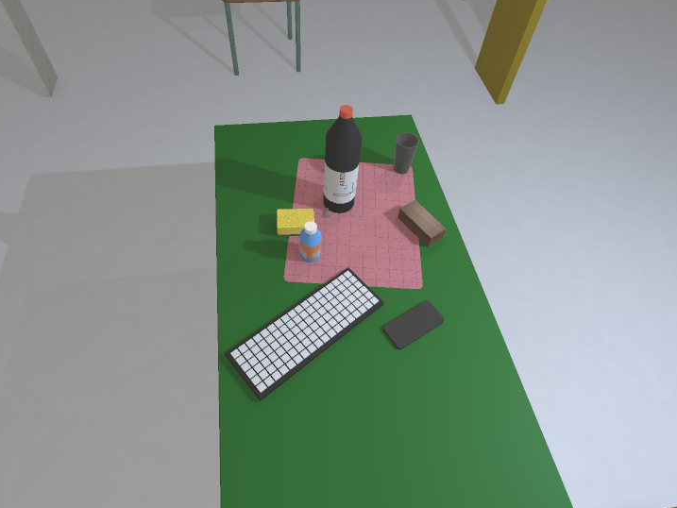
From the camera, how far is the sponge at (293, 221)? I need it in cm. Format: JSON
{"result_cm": 116.9}
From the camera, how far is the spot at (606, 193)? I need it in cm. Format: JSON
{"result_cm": 234.4}
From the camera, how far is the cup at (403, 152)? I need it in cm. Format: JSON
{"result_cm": 127.2}
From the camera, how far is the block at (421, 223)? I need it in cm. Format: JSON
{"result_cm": 118.9}
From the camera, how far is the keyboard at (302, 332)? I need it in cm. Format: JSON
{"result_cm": 101.2}
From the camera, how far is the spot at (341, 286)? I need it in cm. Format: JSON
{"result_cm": 108.8}
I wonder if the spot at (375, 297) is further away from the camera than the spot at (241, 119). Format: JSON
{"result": false}
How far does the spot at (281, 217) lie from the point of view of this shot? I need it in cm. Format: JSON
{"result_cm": 117.4}
